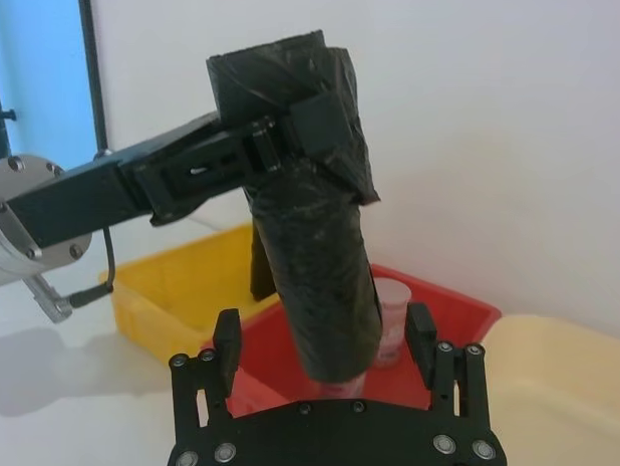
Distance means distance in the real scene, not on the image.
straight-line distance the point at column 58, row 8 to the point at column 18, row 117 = 49.4 cm
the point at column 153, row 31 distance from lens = 67.7 cm
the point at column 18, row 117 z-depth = 119.5 cm
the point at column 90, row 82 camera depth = 82.4 cm
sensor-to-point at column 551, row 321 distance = 36.8 cm
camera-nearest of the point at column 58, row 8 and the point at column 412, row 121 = the point at column 412, row 121
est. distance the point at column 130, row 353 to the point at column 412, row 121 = 39.2 cm
